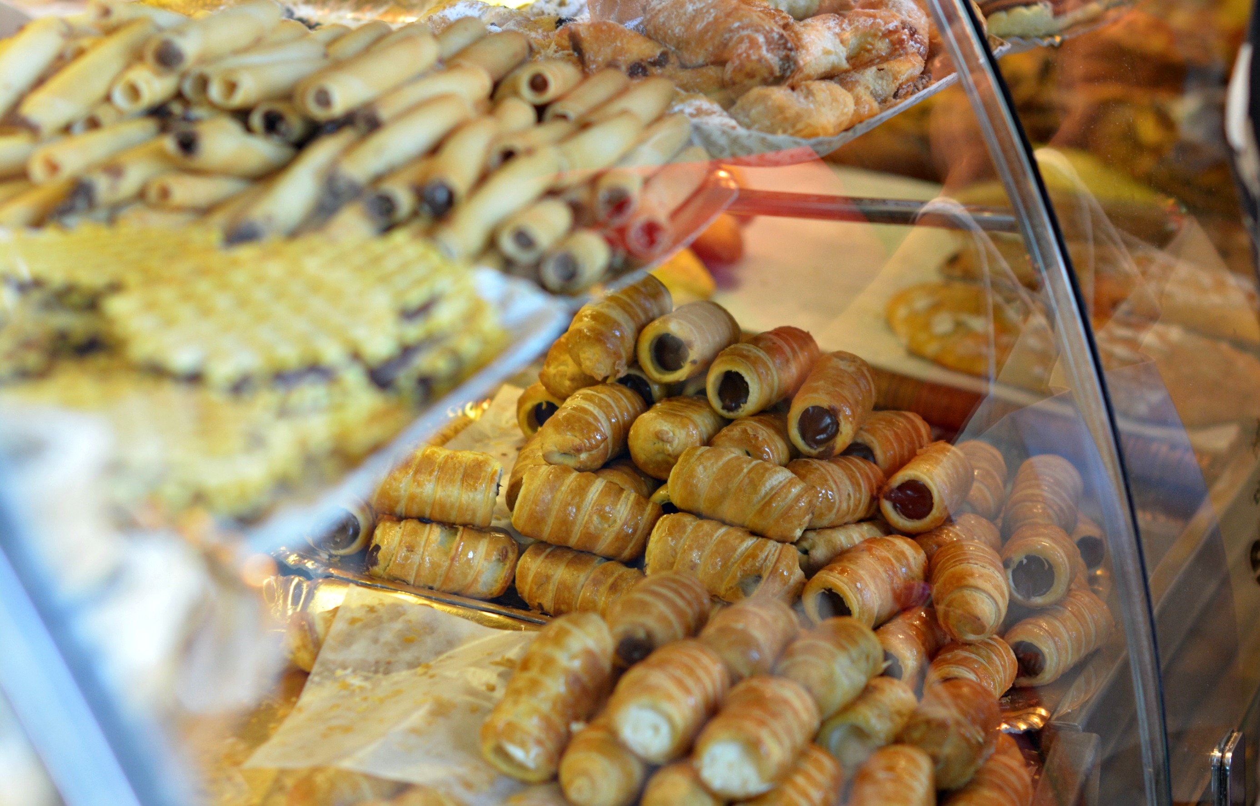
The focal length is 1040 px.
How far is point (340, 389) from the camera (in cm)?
39.2
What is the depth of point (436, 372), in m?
0.414
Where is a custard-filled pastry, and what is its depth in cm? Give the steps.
Location: (548, 697)
Endpoints: (504, 773), (597, 616)
Apparent size = √((597 - 504)² + (773 - 616)²) = 182 px
Real size ≈ 8.5 cm
Depth = focal length · real size / apparent size = 1040 · 8.5 / 182 = 48.6 cm
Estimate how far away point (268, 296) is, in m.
0.394
